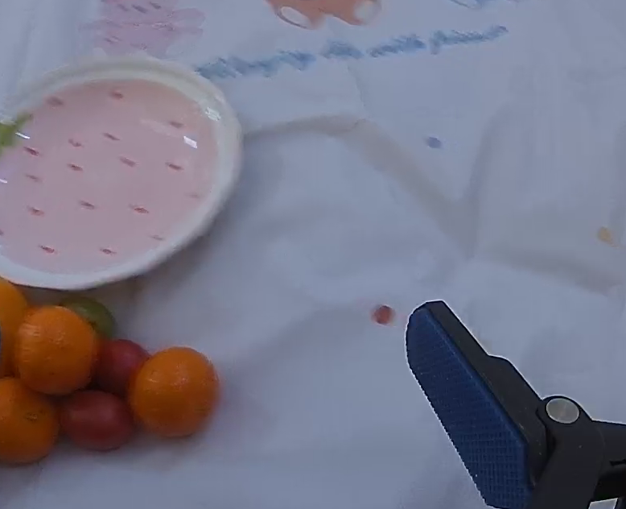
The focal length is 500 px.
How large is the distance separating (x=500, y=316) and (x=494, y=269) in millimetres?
31

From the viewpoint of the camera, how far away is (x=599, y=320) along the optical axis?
258 millimetres

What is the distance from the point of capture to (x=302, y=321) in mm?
258

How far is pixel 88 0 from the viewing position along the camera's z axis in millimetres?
404

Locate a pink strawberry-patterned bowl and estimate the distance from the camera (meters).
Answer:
(102, 178), 0.313 meters

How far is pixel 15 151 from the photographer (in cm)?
30.8

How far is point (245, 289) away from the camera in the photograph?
269 mm

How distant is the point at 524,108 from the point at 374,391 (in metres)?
0.235

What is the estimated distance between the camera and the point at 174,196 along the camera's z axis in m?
0.306

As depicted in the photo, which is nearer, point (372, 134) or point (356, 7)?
point (372, 134)

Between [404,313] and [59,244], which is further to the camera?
[59,244]

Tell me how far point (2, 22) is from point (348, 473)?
48.0 centimetres

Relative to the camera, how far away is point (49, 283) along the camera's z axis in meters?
0.240

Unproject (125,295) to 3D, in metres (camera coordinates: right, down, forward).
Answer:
(-0.105, 0.025, 0.267)

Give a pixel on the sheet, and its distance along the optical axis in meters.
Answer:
[504, 209], 0.299 meters

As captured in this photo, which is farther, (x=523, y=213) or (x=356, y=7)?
(x=356, y=7)

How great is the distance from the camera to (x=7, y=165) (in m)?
0.302

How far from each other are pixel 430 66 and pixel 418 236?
5.99 inches

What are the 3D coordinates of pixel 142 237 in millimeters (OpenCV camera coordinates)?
(-103, -9, 287)
